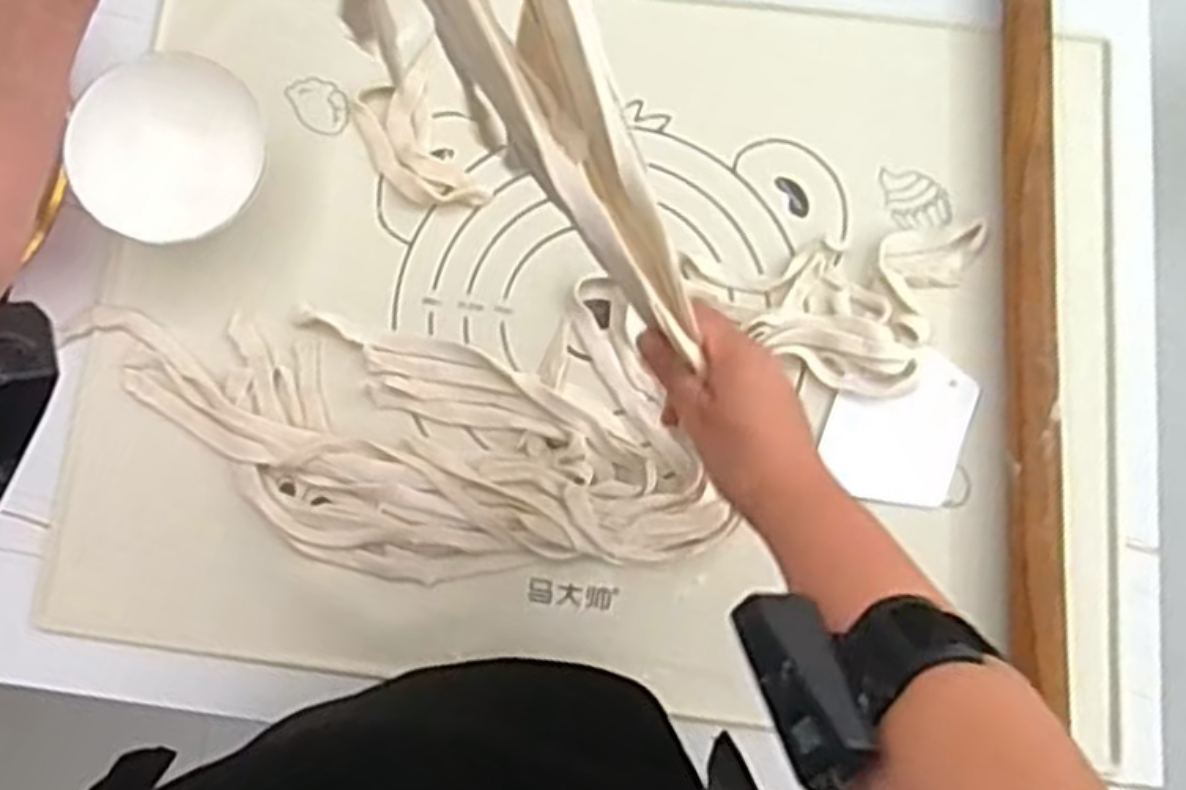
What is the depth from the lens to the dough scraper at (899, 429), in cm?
68.4
